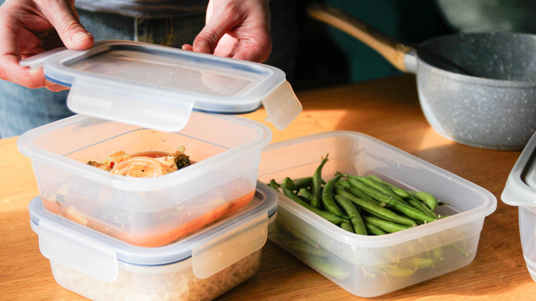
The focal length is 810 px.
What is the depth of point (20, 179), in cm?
78.2
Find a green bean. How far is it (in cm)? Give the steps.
Location: (391, 202)
Endpoints: (348, 180), (431, 221)
Apparent size = √((431 − 348)² + (221 − 180)²) = 93 px
Real size ≈ 7.6 cm
Depth = focal length × real size ÷ apparent size = 810 × 7.6 ÷ 93 = 66.2 cm
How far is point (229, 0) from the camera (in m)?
0.75
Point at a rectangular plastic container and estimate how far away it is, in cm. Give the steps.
Location: (146, 196)
Endpoints: (36, 175), (255, 173)
Apparent size = √((255 − 36)² + (175 − 173)²) = 219 px
Real size ≈ 15.5 cm
Depth = focal length × real size ÷ apparent size = 810 × 15.5 ÷ 219 = 57.3 cm
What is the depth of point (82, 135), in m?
0.64
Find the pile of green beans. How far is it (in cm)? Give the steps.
Location: (360, 201)
Endpoints: (268, 183), (440, 216)
Apparent size = √((440 − 268)² + (216 − 183)²) = 175 px
Real size ≈ 14.7 cm
Depth = focal length × real size ÷ apparent size = 810 × 14.7 ÷ 175 = 68.0 cm
